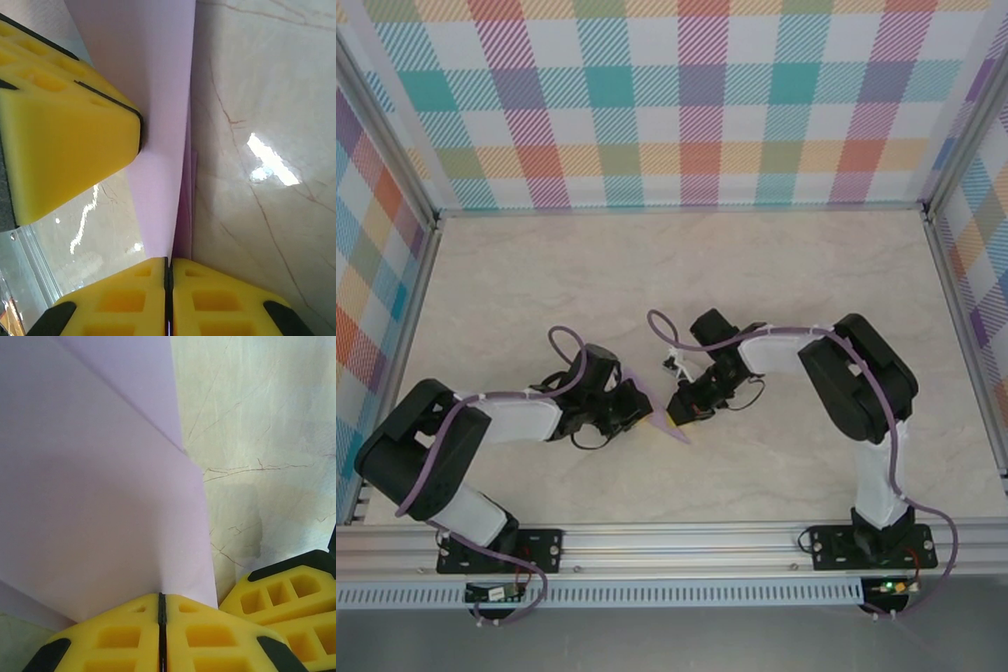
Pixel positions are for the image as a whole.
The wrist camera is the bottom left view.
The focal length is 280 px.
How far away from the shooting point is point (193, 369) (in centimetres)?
7.5

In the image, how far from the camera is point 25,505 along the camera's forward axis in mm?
55

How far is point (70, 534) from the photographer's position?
6.4cm

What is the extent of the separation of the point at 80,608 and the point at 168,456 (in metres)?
0.05

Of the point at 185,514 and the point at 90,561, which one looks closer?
the point at 90,561

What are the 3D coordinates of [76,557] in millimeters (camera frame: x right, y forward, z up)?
(-23, 67, -13)

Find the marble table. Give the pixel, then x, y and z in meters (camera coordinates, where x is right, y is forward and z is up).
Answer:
(276,420), at (0.045, 0.115, 0.035)

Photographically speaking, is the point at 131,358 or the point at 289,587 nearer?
the point at 131,358

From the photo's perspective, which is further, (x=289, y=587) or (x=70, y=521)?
(x=289, y=587)

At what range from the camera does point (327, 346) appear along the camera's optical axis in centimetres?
12.6

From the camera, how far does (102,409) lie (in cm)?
6.0

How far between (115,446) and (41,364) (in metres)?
0.02

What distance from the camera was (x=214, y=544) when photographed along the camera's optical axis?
0.365 feet

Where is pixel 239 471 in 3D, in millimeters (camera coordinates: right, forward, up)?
(28, 108, 13)

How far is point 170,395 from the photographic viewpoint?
0.07 meters

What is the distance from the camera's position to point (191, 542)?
0.322ft

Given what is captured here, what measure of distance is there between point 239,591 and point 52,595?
0.09 metres

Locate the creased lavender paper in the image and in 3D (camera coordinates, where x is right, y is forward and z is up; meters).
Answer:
(66, 476), at (-0.022, 0.059, 0.006)

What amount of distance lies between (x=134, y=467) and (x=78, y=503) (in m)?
0.02
